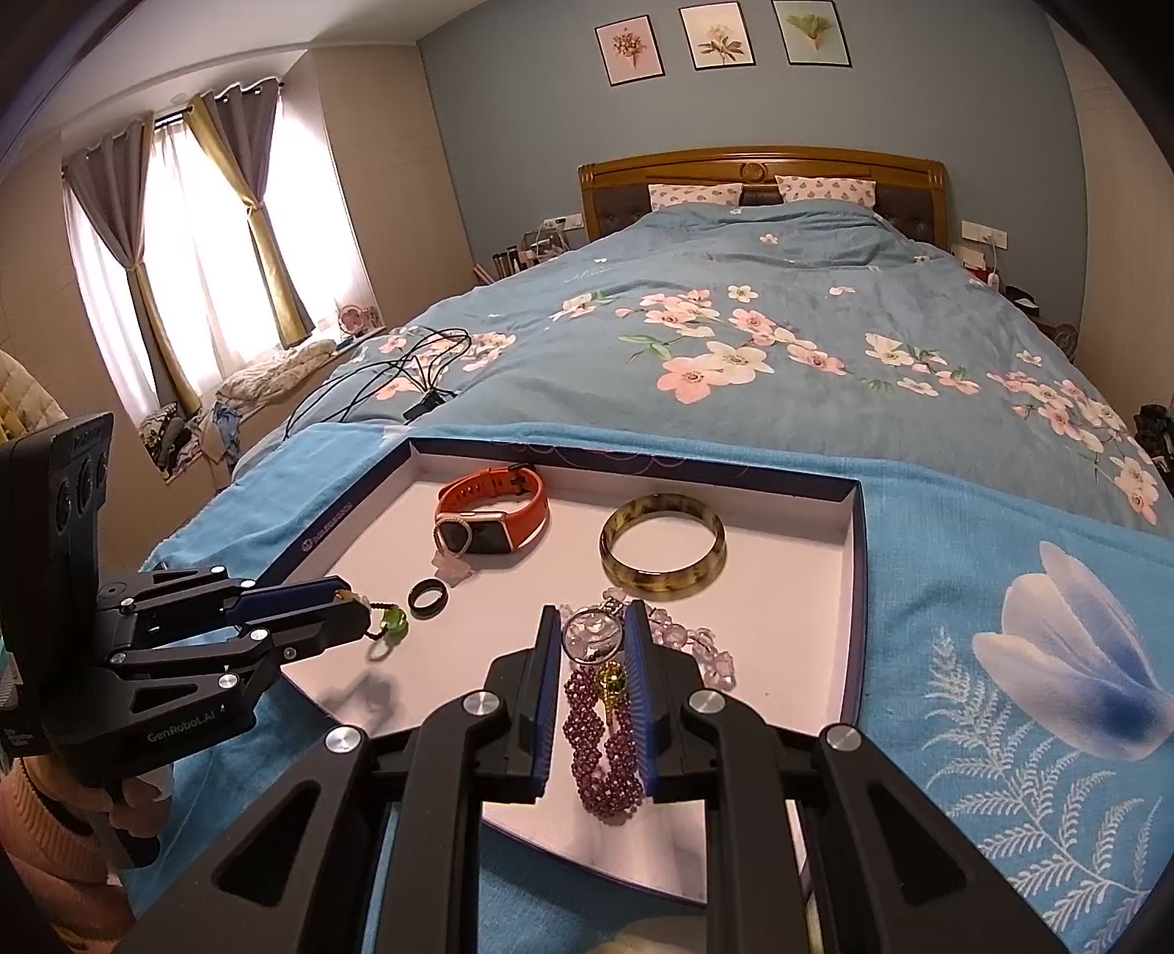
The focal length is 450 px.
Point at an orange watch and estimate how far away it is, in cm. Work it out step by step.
Pixel: (462, 531)
Edge pixels: (434, 519), (548, 504)
Apparent size = sqrt((548 - 434)^2 + (519 - 504)^2) = 115 px
True size ≈ 6.3 cm
Depth = focal length * true size / apparent size = 450 * 6.3 / 115 = 24.7 cm
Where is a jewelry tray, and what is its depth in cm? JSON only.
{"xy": [784, 604], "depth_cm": 18.2}
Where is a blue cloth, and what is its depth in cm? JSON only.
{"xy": [972, 538], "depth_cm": 17.3}
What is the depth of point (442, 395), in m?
0.72
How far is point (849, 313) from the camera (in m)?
0.71
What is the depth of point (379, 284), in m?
2.07
